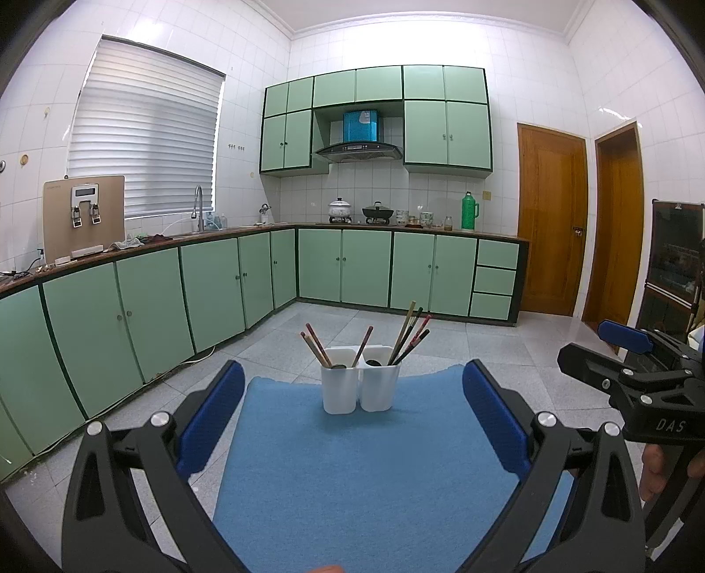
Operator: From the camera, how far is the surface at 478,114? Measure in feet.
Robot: 6.1 ft
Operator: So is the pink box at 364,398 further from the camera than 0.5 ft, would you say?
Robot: no pink box in view
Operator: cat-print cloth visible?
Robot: no
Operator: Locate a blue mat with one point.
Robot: 366,476
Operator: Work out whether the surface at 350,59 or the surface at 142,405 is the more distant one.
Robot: the surface at 350,59
